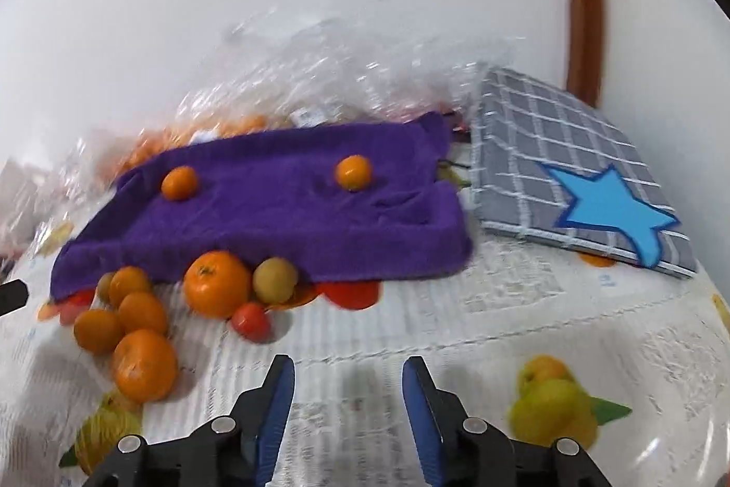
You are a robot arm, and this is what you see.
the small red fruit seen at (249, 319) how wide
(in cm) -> 2.0 centimetres
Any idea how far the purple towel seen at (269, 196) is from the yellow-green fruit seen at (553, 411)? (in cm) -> 28.1 centimetres
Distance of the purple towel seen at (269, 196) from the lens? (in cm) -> 29.0 centimetres
